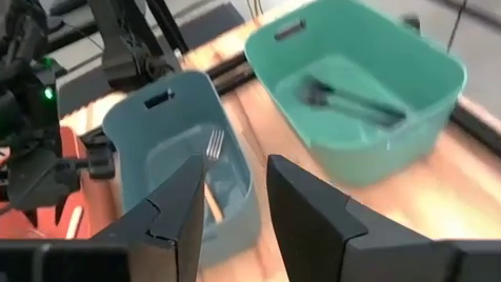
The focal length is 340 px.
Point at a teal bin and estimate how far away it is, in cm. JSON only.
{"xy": [337, 43], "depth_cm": 57.9}
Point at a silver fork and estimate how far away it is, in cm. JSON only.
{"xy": [213, 154], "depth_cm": 55.7}
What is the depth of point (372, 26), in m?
0.50
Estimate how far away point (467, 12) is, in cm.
165.3
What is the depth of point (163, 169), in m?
0.57
